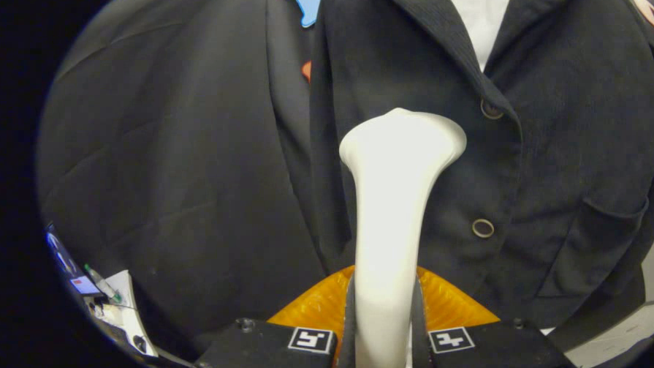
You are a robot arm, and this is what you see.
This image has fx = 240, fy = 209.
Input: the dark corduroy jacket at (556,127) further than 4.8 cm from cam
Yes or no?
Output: yes
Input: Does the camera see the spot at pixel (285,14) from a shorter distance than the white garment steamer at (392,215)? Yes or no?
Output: no
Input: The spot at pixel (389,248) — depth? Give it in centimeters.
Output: 11
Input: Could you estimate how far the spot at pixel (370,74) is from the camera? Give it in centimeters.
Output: 20
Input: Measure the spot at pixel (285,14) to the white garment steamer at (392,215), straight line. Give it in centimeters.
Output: 95
